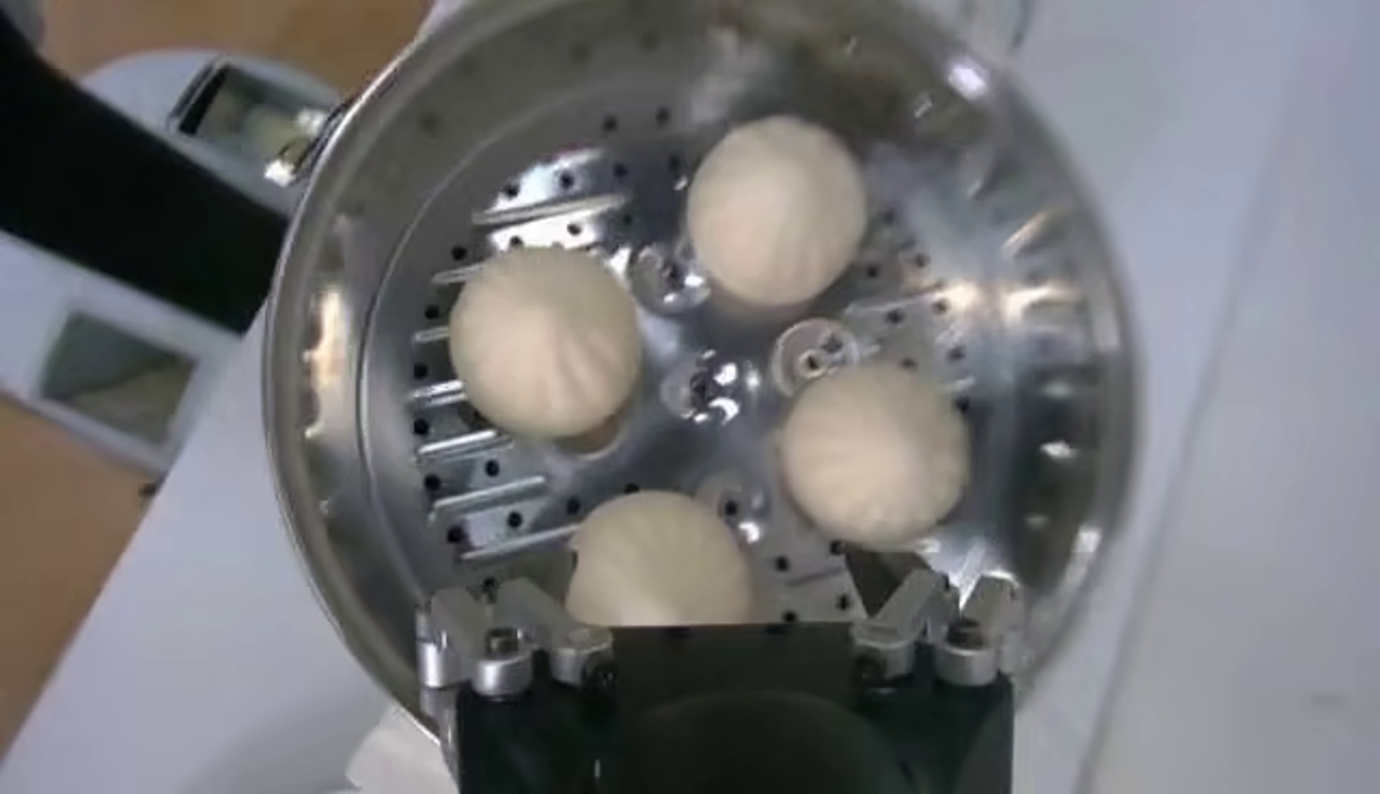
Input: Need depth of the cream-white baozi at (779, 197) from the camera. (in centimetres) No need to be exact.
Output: 27 cm
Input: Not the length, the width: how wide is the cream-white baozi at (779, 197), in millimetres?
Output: 71 mm
